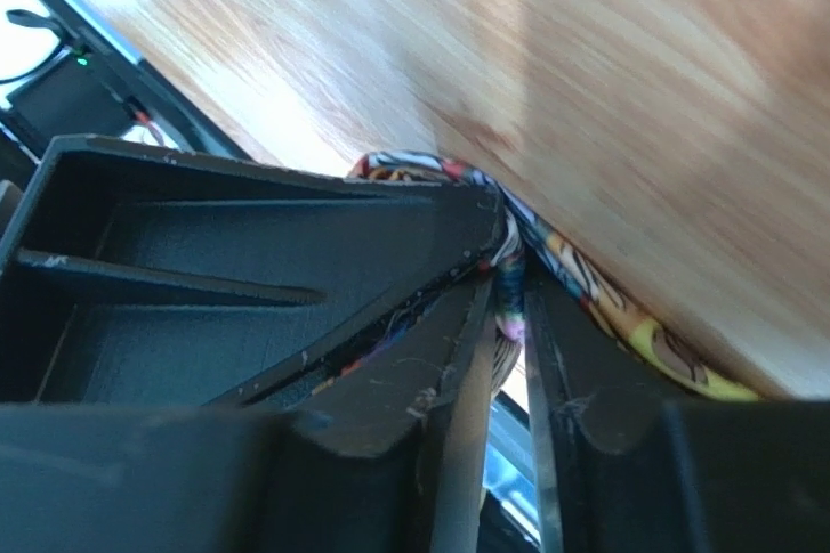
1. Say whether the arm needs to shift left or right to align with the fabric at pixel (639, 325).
From what I can see, right.
